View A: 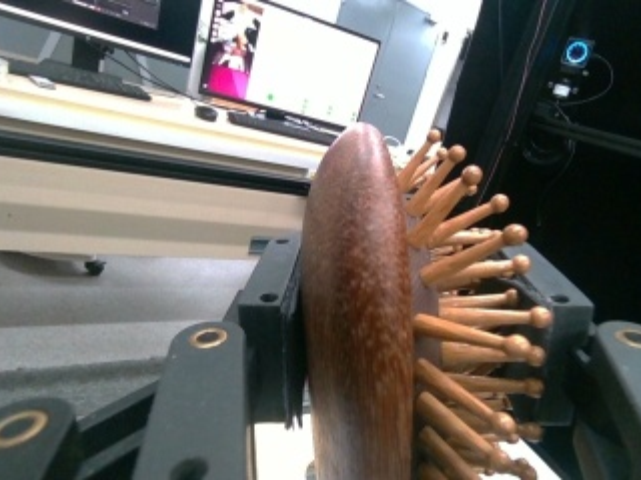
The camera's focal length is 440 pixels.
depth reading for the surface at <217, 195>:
1.35 m.
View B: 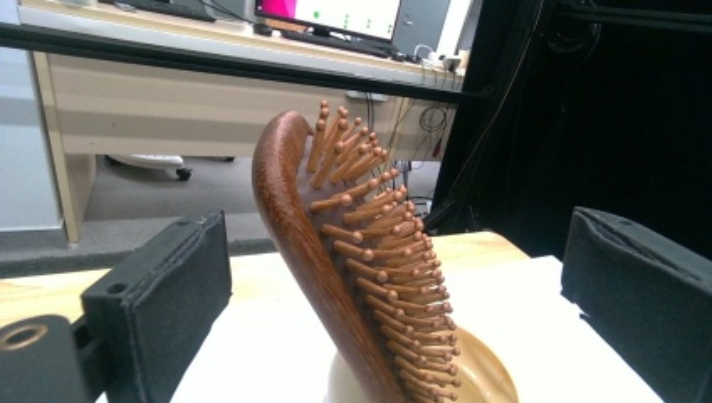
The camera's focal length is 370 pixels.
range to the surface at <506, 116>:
1.29 m.
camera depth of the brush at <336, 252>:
0.10 m.
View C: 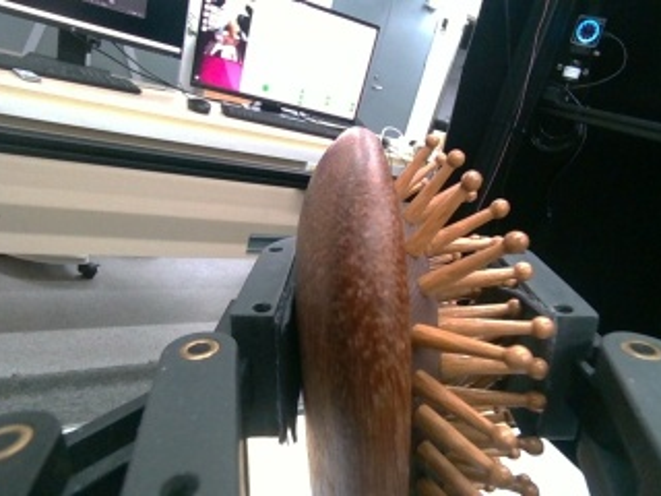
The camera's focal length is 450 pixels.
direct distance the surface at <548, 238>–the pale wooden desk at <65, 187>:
1.37 m.
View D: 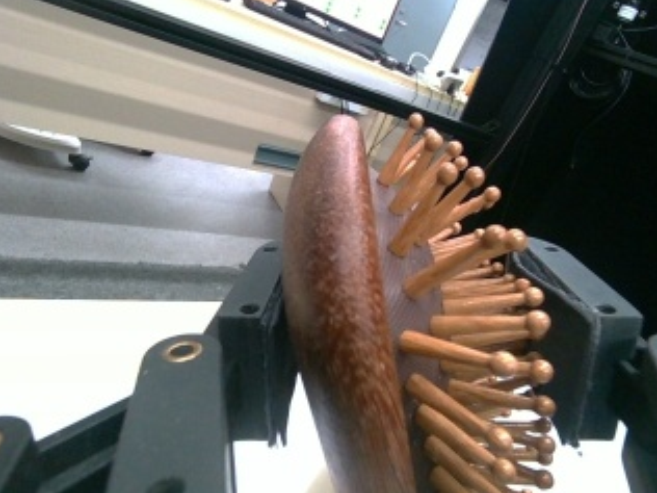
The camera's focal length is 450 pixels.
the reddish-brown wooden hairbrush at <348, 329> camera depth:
0.07 m.
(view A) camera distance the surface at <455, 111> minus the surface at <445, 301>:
1.16 m.
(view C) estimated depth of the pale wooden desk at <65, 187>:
1.16 m.
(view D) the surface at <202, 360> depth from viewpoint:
0.07 m.
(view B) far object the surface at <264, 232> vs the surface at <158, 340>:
The surface at <264, 232>.
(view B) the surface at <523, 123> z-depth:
1.33 m.
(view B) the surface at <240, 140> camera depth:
1.33 m.
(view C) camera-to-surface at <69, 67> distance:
1.37 m.
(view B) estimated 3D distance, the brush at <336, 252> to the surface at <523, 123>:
1.40 m.
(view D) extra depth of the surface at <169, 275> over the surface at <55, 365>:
1.10 m.
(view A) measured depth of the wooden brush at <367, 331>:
0.07 m.
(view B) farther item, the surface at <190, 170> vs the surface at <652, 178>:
The surface at <190, 170>.
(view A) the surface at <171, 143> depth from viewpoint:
1.17 m.
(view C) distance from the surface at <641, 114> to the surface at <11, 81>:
1.53 m.
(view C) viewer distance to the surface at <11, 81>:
1.06 m.
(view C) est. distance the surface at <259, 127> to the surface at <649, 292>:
1.19 m.
